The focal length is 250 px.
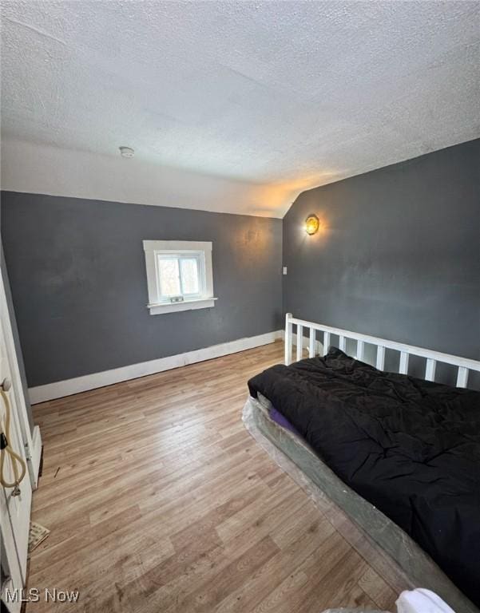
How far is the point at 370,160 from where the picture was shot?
8.14 feet

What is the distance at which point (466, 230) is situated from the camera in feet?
7.08

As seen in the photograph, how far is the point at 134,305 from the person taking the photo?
297 cm

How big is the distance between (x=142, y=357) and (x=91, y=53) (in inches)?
107

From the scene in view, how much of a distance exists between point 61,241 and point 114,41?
6.45 ft

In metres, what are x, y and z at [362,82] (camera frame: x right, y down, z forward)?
(0.68, -1.24, 1.36)

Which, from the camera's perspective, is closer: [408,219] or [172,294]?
[408,219]

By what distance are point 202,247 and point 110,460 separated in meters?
2.48

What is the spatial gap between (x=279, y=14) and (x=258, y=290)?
123 inches

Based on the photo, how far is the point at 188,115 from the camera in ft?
5.38

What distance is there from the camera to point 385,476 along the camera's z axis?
44.3 inches

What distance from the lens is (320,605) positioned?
3.34 ft

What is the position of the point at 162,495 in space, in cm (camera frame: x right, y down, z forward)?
(-48, 117, 153)

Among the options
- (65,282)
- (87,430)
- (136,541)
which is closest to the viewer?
(136,541)

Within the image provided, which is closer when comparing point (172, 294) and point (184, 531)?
point (184, 531)

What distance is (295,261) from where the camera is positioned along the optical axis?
3896 mm

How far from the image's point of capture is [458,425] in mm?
1356

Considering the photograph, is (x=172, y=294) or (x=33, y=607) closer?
(x=33, y=607)

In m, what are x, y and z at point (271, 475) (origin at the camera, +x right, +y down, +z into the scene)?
(0.21, 1.14, 1.66)

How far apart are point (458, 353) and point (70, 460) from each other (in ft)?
11.0

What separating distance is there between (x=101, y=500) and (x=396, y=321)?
301 centimetres

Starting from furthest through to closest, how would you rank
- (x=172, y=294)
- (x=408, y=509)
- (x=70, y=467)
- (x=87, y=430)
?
(x=172, y=294) > (x=87, y=430) > (x=70, y=467) > (x=408, y=509)

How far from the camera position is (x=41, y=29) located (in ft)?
3.35
